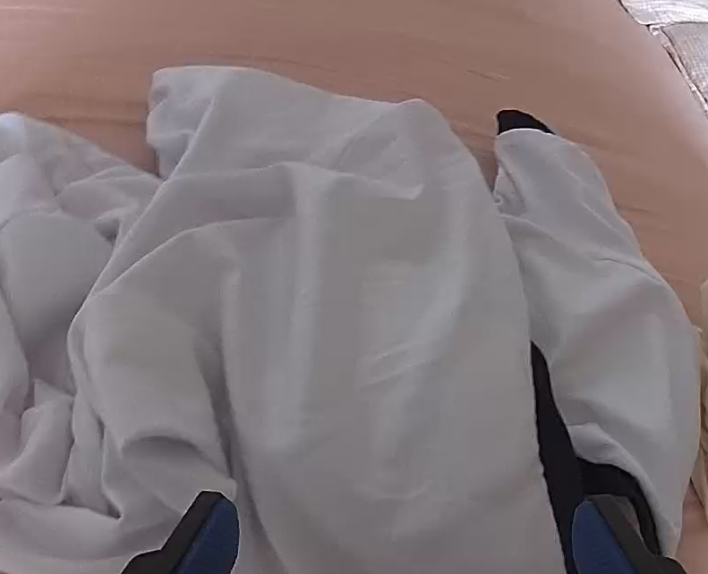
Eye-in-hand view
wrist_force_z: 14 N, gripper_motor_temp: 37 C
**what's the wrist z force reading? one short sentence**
The wrist z force reads 14 N.

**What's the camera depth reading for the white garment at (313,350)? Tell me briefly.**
Roughly 15.8 cm.

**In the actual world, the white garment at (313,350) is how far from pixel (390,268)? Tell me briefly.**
It comes to 4.0 cm.

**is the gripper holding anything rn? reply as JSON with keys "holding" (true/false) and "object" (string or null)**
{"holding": false, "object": null}

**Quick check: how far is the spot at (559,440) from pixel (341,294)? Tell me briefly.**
Looks like 8.4 cm.

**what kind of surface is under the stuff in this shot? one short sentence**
It's a smooth peach-pink fabric surface, like a bed sheet.

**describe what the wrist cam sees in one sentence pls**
A rumpled pale grey-white garment with black trim lies on peach-pink fabric, with two dark gripper fingertips with blue pads at the bottom edge.

